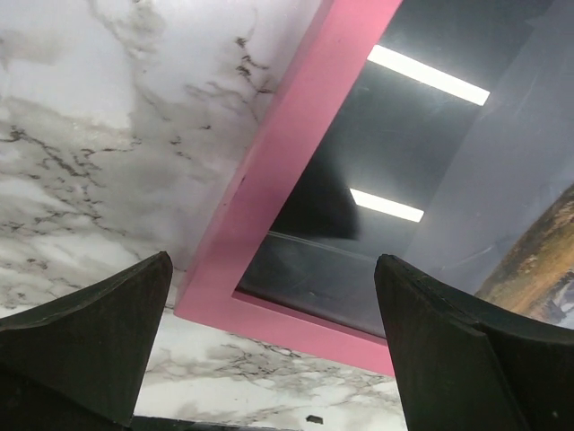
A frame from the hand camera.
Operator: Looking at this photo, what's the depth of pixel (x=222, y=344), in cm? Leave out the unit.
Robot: 20.0
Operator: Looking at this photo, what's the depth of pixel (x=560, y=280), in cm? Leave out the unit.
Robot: 20.6
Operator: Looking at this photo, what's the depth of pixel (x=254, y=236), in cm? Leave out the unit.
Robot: 15.3
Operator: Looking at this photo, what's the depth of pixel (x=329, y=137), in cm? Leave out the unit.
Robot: 14.9
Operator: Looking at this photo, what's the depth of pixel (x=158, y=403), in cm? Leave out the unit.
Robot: 21.5
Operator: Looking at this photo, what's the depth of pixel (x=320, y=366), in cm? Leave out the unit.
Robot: 22.2
